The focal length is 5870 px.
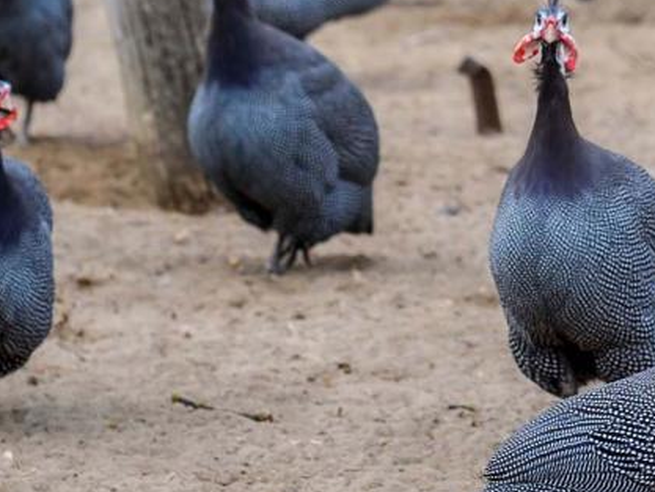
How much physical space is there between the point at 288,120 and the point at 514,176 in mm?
2259

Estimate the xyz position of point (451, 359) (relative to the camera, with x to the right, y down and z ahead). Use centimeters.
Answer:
(30, 28, 1431)

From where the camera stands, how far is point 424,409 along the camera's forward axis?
13.5m

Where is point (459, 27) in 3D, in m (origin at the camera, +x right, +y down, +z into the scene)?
(0.49, -0.81, 21.75)

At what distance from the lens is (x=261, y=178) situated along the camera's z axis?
15.3 meters

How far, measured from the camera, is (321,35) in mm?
21649

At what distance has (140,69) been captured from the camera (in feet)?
54.9

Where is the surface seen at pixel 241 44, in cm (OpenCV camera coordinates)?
(-23, -53, 1554)

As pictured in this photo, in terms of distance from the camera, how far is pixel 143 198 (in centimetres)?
1725

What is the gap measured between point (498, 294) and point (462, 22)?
319 inches

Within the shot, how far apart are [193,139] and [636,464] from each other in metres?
5.36

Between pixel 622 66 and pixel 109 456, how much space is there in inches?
309

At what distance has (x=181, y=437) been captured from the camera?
42.6 feet

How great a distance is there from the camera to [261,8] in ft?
64.1

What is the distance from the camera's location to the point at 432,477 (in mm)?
12481

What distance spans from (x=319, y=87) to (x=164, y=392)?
2067 millimetres

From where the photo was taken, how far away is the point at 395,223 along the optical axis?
1686cm
